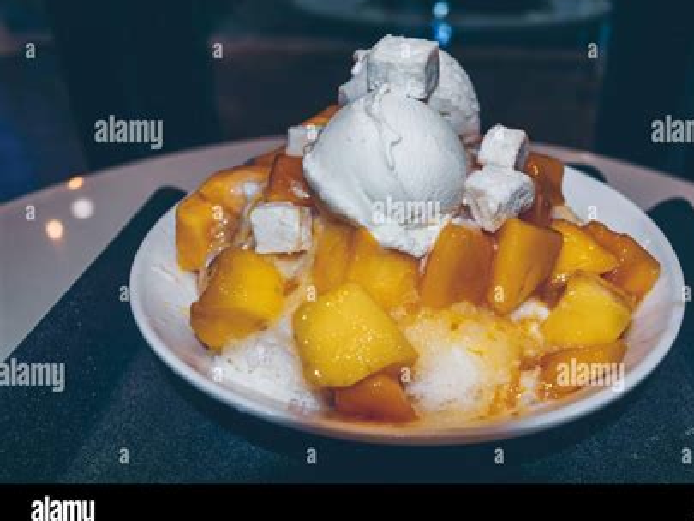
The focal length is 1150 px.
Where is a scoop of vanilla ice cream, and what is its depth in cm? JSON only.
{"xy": [389, 168], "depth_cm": 42.6}
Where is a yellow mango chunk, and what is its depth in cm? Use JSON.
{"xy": [348, 338], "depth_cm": 39.6}
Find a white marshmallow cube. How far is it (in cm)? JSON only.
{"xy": [497, 196], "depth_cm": 42.6}
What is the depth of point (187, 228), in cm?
46.7
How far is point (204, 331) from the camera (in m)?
0.425
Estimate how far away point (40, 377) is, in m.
0.439
